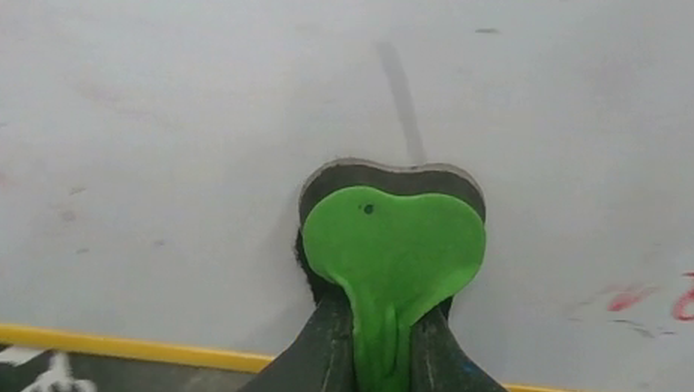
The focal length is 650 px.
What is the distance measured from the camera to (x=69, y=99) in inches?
5.32

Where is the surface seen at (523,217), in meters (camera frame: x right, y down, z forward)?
(0.039, 0.005, 0.139)

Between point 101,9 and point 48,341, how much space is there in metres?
0.086

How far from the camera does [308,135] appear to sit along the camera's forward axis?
135 millimetres

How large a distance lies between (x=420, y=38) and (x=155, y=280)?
82 mm

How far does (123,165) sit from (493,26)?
0.266 feet

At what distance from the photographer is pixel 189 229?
0.481 feet

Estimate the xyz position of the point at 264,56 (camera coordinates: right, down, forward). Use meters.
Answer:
(-0.016, -0.027, 0.128)

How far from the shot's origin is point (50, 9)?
0.128m

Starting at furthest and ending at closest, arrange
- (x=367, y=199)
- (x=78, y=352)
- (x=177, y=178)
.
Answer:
(x=78, y=352), (x=177, y=178), (x=367, y=199)

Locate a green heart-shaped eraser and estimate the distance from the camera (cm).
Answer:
(394, 246), 12.2 cm

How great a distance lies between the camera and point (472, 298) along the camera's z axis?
0.490 feet

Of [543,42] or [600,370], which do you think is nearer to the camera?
[543,42]

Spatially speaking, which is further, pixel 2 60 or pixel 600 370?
pixel 600 370

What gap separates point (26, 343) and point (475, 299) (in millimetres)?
113

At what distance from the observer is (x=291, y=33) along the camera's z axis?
0.414ft

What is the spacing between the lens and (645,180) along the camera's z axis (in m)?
0.133

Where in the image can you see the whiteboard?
(517, 66)

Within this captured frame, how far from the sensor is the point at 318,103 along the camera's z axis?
0.132 metres
